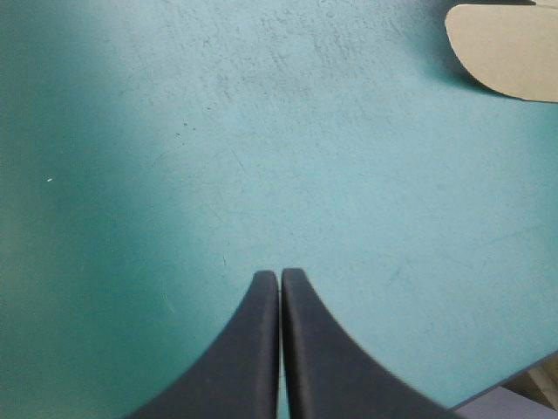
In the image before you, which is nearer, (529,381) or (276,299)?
(276,299)

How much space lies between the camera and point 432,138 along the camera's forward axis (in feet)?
1.423

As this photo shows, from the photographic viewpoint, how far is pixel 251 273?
0.363 meters

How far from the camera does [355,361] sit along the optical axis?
7.3cm

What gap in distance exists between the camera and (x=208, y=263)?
366 millimetres

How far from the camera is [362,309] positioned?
0.354m

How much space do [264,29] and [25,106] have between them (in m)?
0.261

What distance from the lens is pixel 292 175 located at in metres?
0.408

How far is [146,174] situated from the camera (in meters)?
0.401

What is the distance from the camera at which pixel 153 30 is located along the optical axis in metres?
0.482

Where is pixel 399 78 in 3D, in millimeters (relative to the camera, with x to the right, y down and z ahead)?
(134, -118, 467)

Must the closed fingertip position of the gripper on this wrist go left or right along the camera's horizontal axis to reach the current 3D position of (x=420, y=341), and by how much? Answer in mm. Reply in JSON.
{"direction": "right", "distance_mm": 113}

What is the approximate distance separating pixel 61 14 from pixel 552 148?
54.0 cm

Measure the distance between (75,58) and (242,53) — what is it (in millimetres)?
176

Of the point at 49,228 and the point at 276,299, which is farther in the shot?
the point at 49,228

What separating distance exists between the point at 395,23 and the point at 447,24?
0.064m

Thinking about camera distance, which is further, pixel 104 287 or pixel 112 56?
pixel 112 56

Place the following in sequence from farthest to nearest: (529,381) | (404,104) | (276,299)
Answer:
(404,104) → (529,381) → (276,299)

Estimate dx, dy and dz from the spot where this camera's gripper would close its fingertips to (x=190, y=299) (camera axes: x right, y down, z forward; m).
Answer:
(-0.071, 0.060, 0.232)

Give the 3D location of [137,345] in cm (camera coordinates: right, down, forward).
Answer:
(-10.6, 12.1, 33.5)

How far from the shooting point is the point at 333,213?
0.392 meters

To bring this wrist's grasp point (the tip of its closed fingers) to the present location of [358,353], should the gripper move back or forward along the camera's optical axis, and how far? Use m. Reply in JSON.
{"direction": "back", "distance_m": 0.043}

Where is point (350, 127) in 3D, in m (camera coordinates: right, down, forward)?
(0.075, -0.062, 0.436)

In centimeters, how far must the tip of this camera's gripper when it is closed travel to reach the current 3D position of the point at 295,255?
25.4

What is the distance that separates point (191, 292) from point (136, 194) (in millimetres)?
105

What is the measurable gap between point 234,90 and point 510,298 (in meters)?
0.320

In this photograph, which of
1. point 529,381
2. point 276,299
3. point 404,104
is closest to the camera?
point 276,299
